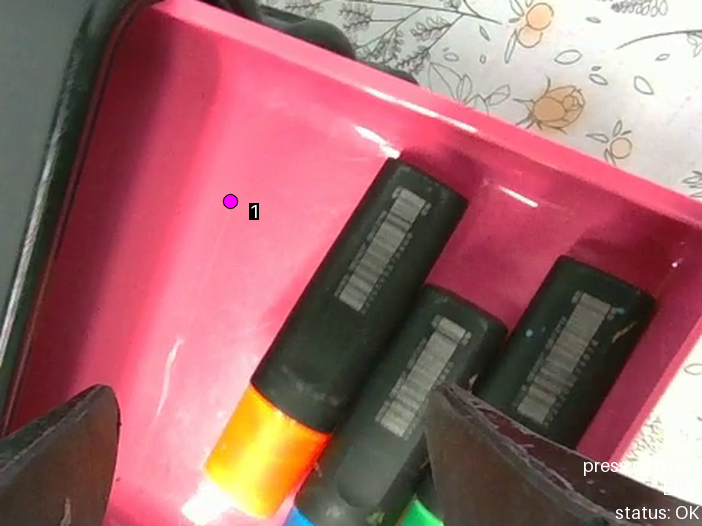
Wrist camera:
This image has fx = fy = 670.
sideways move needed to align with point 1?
Left by 12 millimetres
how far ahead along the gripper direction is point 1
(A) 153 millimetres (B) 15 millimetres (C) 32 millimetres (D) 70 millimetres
D
